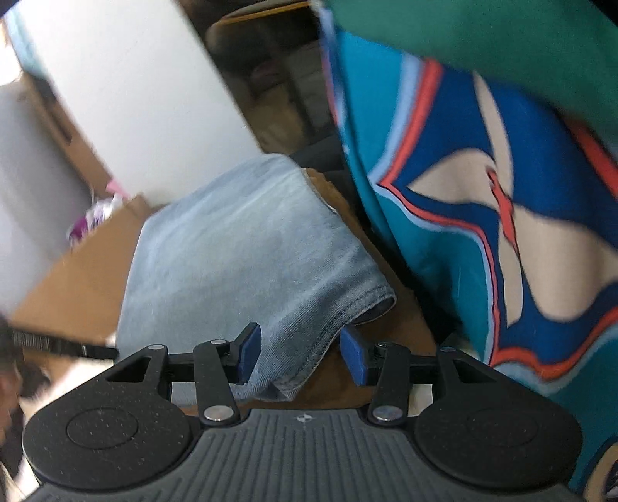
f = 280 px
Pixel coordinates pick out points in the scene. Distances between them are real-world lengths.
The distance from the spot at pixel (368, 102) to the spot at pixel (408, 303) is 0.148 m.
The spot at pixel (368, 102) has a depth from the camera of 0.149 m.
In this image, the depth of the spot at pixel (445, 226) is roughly 0.156 m.
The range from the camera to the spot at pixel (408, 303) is 0.211 m.
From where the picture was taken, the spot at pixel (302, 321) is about 0.187 m away.
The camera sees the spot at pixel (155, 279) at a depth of 0.283 m.
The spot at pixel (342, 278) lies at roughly 0.200 m from the camera.
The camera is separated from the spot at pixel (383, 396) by 0.062 m.
